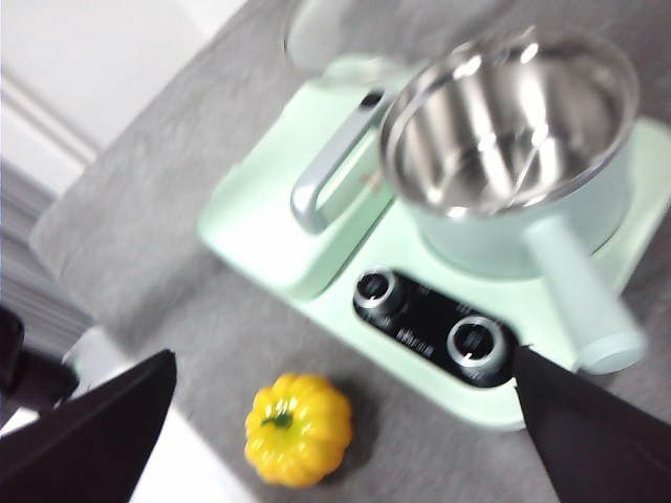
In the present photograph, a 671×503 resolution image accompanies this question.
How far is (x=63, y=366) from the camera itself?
54.0 centimetres

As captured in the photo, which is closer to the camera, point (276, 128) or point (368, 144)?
point (368, 144)

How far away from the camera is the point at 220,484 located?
15.89 inches

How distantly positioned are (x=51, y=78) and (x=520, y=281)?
4.787 ft

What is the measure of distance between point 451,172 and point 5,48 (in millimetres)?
1397

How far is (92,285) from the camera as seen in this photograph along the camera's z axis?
633mm

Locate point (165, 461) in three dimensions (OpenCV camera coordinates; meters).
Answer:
(-0.165, 0.195, 0.438)

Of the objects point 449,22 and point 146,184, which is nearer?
point 449,22

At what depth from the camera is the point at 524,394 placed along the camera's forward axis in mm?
114

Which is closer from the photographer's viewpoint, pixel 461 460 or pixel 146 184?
pixel 461 460

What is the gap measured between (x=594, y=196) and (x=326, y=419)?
0.231 m

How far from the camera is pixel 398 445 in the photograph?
357mm

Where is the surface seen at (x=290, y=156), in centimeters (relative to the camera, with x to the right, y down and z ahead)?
(-5.0, -8.9, 44.8)

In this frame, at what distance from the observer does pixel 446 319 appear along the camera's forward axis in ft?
1.083

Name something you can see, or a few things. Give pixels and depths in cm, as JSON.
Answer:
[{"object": "pumpkin", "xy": [299, 430], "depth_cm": 34.3}, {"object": "steamer", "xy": [514, 126], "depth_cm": 31.8}]

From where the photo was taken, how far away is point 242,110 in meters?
0.707

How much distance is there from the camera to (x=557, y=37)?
29.7 centimetres

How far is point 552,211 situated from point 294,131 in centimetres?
28.0
